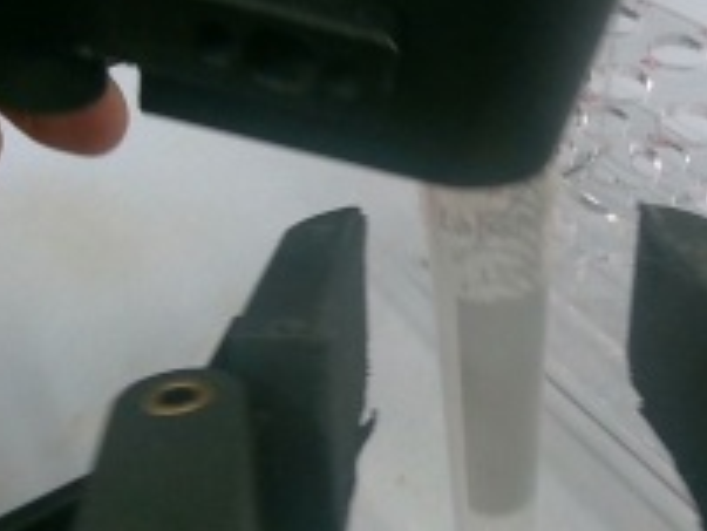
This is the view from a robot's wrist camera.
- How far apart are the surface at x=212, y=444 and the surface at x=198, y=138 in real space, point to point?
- around 251 mm
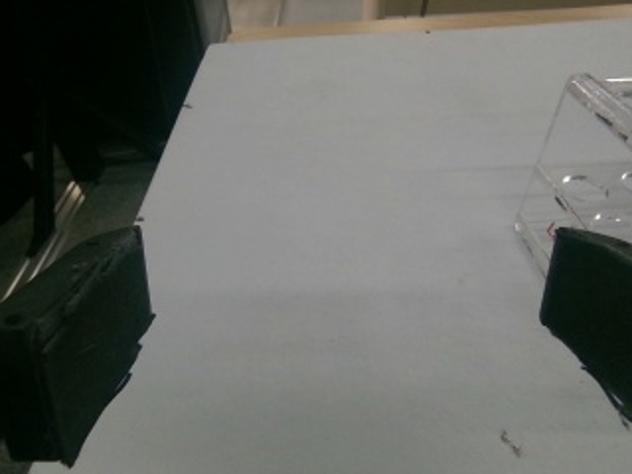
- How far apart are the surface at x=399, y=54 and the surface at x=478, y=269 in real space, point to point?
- around 238 mm
